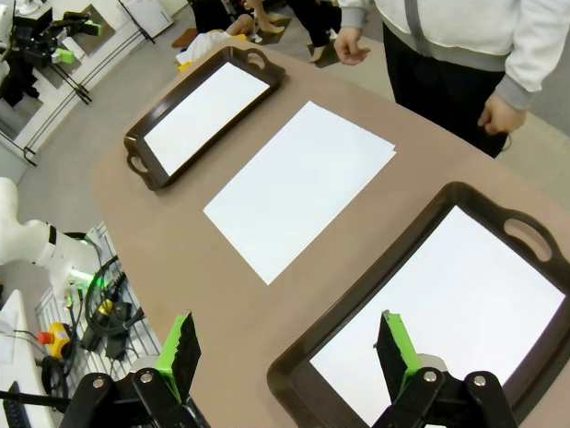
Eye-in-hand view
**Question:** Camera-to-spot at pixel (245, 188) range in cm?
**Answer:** approx. 59.9 cm

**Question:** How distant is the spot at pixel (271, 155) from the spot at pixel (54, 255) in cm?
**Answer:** approx. 62.9 cm

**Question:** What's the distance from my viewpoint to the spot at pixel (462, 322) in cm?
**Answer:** approx. 36.3 cm

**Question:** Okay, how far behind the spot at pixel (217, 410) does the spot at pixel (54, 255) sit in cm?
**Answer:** approx. 29.5 cm

